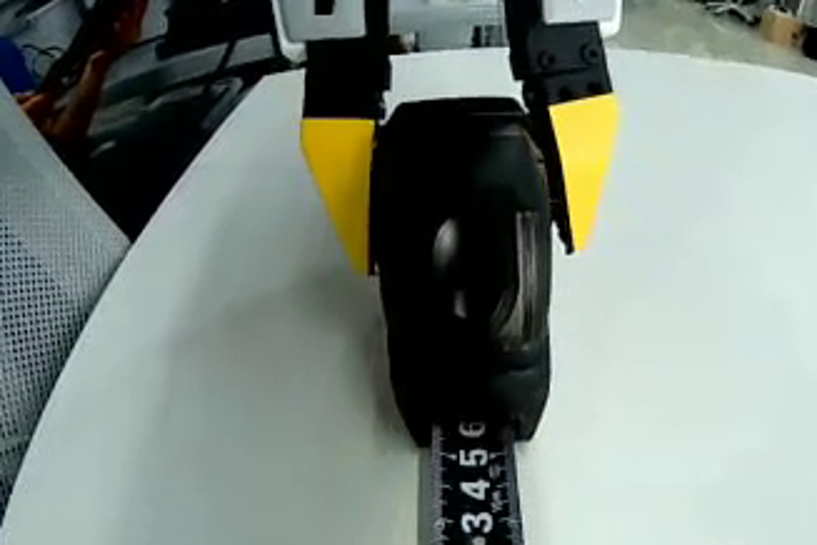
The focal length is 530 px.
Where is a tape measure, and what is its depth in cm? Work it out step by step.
Location: (475, 523)
Edge pixels: (431, 539), (520, 530)
Apparent size = √((520 - 431)² + (539 - 530)²) = 89 px
Physical size ≈ 2.3 cm
Depth = focal length · physical size / apparent size = 530 · 2.3 / 89 = 13.7 cm
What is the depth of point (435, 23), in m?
0.836
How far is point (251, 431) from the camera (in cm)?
16.6
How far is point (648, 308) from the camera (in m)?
0.199
